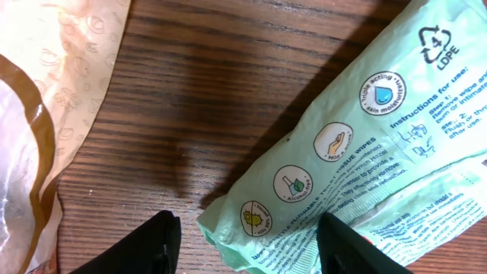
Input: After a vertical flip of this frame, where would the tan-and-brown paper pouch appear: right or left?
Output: left
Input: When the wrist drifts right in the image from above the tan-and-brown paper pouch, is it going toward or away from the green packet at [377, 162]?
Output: toward
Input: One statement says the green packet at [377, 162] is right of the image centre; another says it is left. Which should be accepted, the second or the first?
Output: the first
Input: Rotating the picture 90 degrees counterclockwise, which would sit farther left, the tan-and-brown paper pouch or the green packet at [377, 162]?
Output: the tan-and-brown paper pouch
